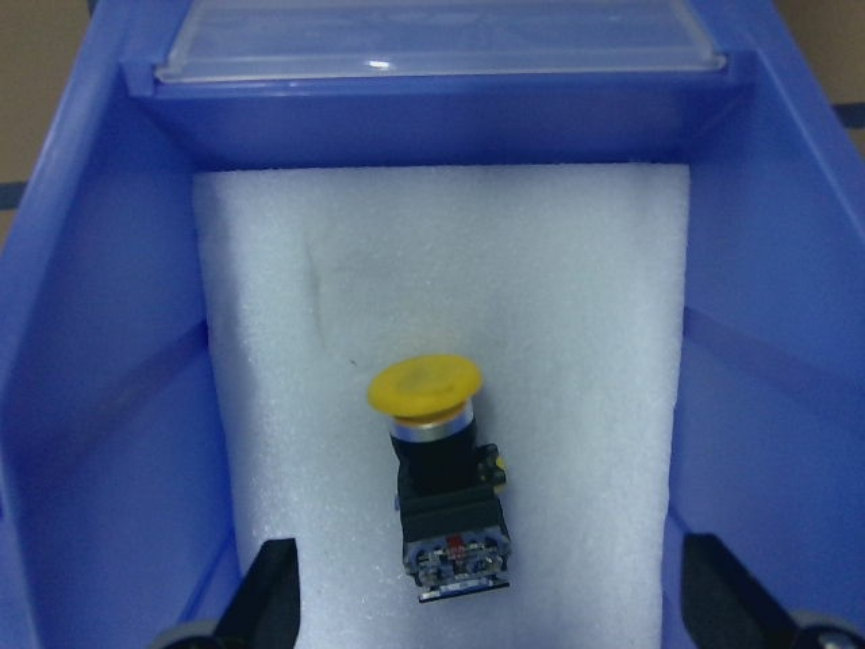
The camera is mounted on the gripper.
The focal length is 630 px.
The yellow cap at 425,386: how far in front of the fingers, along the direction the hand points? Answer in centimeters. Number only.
4.6
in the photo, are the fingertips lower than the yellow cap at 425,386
yes
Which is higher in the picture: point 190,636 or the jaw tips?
the jaw tips
